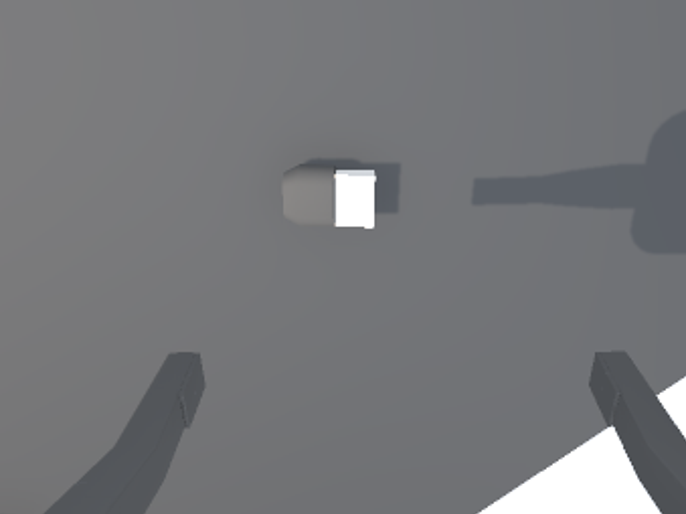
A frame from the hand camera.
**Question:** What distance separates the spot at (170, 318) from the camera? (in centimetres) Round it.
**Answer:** I'd estimate 27 cm.

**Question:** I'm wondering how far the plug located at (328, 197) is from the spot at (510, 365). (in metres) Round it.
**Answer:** Just about 0.12 m.

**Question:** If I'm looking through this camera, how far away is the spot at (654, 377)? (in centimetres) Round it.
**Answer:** About 27 cm.

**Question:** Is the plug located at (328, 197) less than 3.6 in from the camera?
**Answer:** No.

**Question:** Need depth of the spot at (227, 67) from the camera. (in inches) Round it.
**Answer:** Approximately 8 in.

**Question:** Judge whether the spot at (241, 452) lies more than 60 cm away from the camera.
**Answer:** No.

